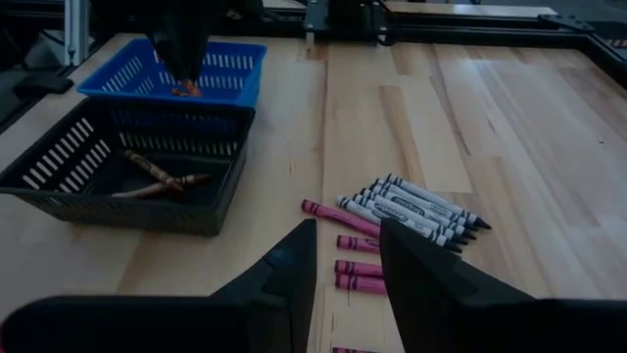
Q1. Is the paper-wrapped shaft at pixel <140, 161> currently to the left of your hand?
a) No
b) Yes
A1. b

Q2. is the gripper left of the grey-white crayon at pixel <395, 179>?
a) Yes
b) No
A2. a

